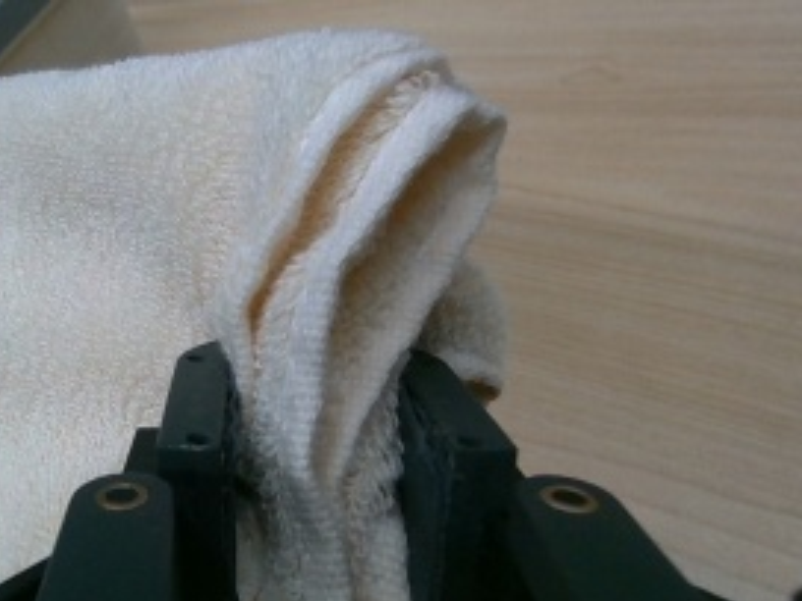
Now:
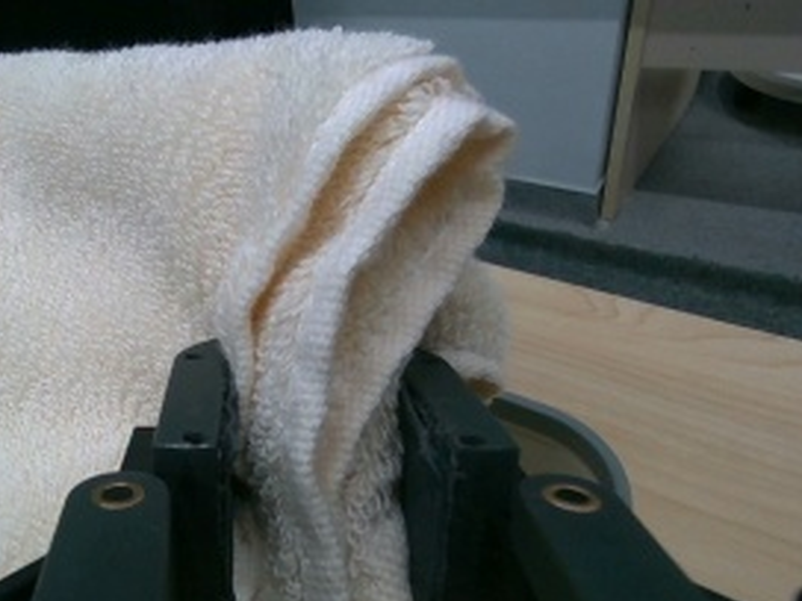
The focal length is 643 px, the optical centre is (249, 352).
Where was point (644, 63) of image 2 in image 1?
out of view
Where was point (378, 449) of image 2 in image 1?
moved
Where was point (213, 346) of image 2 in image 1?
moved
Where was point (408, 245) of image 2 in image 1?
moved
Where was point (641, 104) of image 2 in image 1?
out of view
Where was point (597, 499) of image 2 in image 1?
on the gripper
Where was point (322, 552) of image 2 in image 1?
moved
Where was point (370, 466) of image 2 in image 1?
moved
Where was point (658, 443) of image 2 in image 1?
out of view
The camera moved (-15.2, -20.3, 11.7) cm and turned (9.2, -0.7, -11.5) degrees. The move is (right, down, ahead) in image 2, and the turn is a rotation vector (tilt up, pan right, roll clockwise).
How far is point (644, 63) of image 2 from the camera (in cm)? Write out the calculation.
In image 1: out of view, so can't triangulate
Depth ~ 111.5 cm
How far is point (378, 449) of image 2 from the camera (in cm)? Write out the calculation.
In image 1: it moved, so can't triangulate
Depth ~ 8.4 cm
